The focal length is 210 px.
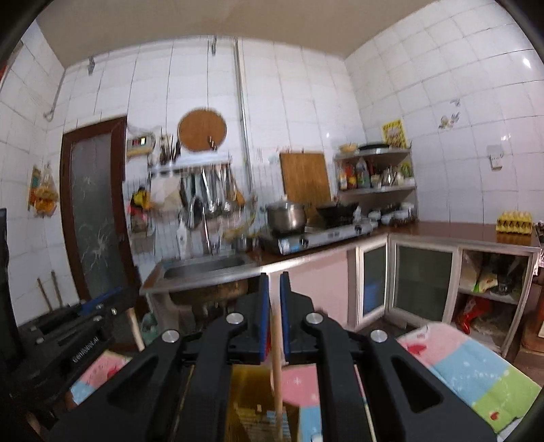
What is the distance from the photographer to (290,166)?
1632mm

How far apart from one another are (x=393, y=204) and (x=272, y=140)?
1248 mm

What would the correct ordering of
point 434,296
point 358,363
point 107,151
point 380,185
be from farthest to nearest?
point 380,185 > point 107,151 > point 434,296 > point 358,363

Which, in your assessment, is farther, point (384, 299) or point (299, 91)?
point (299, 91)

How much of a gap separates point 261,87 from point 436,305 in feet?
6.970

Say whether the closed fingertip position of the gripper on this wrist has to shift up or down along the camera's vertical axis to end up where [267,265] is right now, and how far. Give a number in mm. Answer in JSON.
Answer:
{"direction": "down", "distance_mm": 168}

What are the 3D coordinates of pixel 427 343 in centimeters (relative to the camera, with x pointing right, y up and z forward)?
(28.6, -22.3, 25.9)

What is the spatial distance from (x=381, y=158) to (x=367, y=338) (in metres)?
1.958

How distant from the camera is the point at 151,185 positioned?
1130 millimetres

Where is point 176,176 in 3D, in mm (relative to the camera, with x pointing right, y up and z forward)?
(-621, 302, 1236)

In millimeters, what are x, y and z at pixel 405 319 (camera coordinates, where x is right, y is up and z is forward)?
(963, -697, 1178)

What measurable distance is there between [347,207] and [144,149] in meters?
1.463

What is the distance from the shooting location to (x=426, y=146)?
4.390 feet

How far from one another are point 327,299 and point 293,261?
412 millimetres

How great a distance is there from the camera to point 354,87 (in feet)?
6.271

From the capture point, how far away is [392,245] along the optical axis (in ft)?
4.182

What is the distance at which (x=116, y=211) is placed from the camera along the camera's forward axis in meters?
1.183

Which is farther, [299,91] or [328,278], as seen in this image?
[299,91]

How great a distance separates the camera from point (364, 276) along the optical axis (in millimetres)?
1254

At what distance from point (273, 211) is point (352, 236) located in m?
0.530

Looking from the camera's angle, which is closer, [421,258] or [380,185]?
[421,258]

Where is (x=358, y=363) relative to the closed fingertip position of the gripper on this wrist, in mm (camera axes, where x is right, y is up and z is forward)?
(31, -16, -68)

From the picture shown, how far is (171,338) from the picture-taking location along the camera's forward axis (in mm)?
62

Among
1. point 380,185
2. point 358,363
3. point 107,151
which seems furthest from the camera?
point 380,185

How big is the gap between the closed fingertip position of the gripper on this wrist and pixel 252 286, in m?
1.024

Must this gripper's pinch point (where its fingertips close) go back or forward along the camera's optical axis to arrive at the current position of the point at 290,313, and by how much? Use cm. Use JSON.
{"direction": "back", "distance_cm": 4.6}

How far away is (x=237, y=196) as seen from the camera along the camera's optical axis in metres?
1.433
